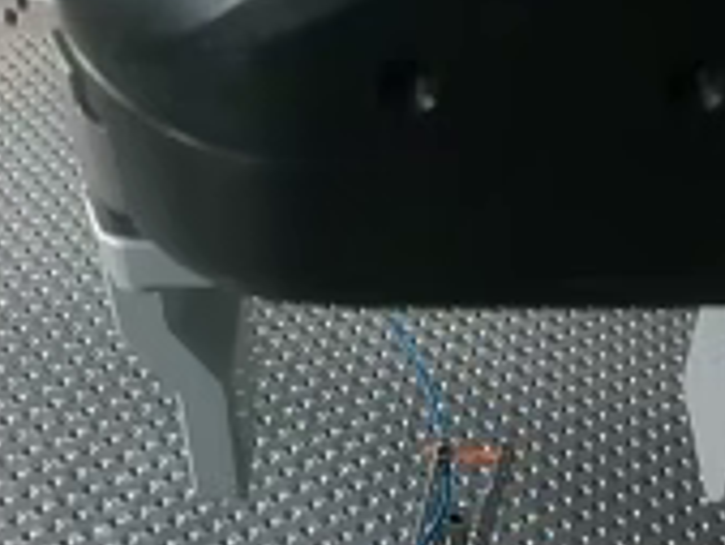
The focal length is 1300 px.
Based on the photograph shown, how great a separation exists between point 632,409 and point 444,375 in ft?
0.39

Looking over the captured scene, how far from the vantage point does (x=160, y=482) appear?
0.71 metres

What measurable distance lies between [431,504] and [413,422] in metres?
0.07

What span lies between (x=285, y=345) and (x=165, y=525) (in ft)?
0.56

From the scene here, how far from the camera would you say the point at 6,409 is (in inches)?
29.17

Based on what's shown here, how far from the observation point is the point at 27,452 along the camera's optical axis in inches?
28.17

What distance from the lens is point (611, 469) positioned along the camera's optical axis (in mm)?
759

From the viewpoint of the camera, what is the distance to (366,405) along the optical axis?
0.78m

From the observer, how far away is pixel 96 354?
0.79m

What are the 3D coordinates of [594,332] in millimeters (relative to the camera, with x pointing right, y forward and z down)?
(154, 866, 40)

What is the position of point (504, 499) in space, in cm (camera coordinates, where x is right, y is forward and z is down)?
(8.0, 73.0, 12.9)

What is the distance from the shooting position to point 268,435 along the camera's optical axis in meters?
0.75

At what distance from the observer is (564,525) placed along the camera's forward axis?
2.355 feet

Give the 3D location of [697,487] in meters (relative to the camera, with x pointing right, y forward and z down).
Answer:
(0.197, 0.755, 0.126)

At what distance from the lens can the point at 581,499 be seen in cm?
73.6
